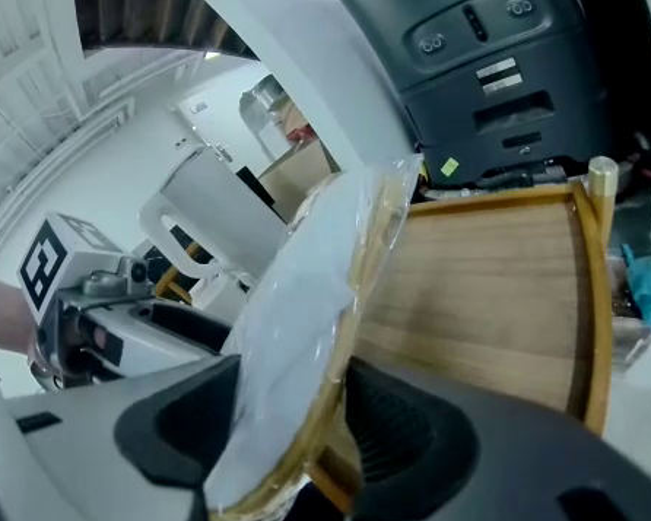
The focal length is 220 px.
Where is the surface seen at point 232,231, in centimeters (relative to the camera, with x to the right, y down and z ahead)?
(-15.6, -5.0, 35.0)

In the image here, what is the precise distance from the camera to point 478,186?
596 millimetres

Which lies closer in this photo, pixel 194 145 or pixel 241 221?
pixel 241 221

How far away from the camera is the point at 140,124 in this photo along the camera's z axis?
2142 mm

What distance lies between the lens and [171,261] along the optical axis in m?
0.303

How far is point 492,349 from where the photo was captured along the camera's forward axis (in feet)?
0.427

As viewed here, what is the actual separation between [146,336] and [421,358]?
190mm

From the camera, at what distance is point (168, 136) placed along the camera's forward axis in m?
2.408

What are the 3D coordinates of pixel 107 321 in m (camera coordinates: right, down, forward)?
(-0.135, 0.040, 0.097)

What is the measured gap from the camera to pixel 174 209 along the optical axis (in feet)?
0.978

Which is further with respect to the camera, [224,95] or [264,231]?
[224,95]

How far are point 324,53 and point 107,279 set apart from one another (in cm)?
81.9

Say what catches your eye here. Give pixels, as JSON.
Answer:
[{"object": "slippers", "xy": [310, 307]}]

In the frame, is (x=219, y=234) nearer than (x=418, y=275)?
No

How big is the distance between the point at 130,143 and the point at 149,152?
0.309m

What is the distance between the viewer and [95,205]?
74.69 inches

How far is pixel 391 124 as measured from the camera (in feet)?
2.548

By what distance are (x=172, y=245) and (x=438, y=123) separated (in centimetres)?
70.9
